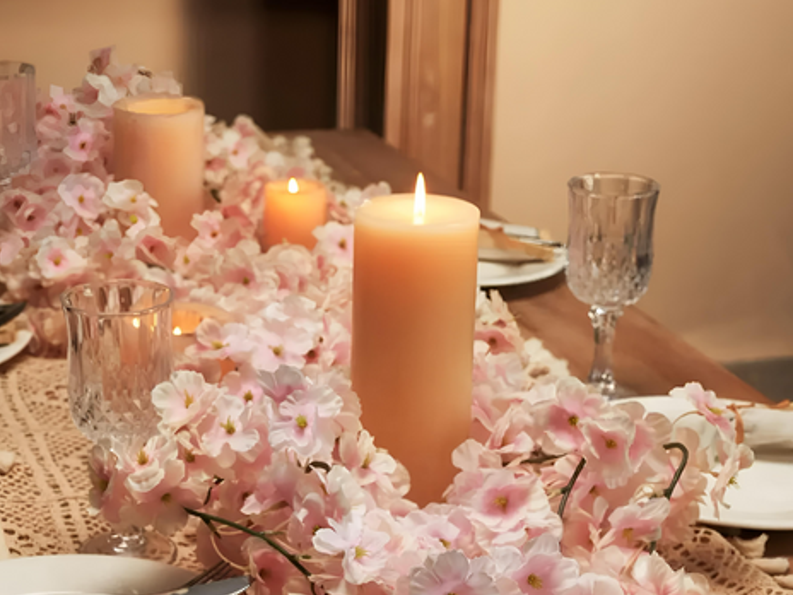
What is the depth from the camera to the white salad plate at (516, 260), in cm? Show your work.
Opposite edges: (477, 253), (566, 253)
Actual size across the view ≈ 10.6 cm
Apparent size = 566 - 477 = 89 px
Focal length ≈ 1190 px
Depth = focal length × actual size / apparent size = 1190 × 10.6 / 89 = 141.7 cm
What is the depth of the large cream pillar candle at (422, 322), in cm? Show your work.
Opposite edges: (422, 183), (410, 497)
Actual size across the view ≈ 21.2 cm
Apparent size = √((422 - 410)² + (497 - 183)²) = 314 px
Depth = focal length × actual size / apparent size = 1190 × 21.2 / 314 = 80.3 cm
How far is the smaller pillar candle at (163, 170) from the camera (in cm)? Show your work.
Opposite edges: (169, 95), (168, 236)
Actual size across the view ≈ 15.5 cm
Apparent size = √((169 - 168)² + (236 - 95)²) = 141 px
Depth = focal length × actual size / apparent size = 1190 × 15.5 / 141 = 130.8 cm
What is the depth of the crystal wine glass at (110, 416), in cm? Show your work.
Opposite edges: (117, 280), (117, 553)
Actual size across the view ≈ 19.1 cm
Apparent size = 553 - 280 = 273 px
Depth = focal length × actual size / apparent size = 1190 × 19.1 / 273 = 83.3 cm
